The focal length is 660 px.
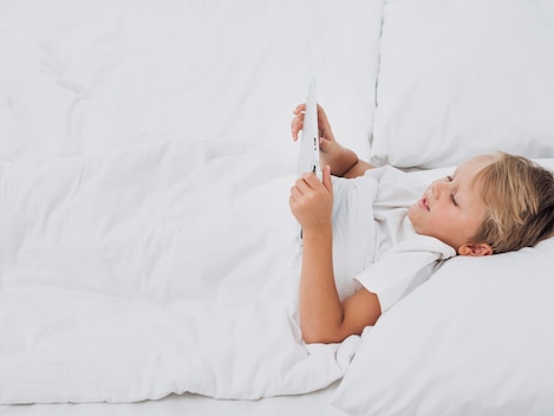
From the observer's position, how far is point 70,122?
1394 mm

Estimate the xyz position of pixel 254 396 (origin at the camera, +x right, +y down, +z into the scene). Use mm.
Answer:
(-33, 274, 953)

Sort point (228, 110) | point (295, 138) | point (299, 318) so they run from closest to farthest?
point (299, 318)
point (295, 138)
point (228, 110)

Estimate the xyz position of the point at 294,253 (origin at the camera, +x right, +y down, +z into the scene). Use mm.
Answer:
(31, 78, 1131)

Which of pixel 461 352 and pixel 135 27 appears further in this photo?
pixel 135 27

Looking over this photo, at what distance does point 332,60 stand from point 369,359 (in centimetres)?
92

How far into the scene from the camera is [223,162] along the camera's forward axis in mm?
1253

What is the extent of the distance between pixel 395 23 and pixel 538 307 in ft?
3.29

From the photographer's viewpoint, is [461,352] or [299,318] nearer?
[461,352]

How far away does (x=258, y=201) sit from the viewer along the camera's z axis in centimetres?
118

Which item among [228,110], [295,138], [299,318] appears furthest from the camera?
[228,110]

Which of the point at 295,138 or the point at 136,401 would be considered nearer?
the point at 136,401

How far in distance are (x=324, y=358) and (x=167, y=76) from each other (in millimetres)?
868

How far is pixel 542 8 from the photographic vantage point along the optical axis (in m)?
1.65

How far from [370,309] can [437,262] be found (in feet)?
0.46

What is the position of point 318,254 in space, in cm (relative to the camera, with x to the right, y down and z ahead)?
(7, 7, 103)

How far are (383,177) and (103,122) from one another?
604 mm

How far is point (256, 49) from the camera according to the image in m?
1.66

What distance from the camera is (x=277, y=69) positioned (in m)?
1.60

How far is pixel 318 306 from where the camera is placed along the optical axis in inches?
39.7

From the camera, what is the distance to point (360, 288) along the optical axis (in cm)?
110

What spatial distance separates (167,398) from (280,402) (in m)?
0.17

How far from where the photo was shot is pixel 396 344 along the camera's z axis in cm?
89
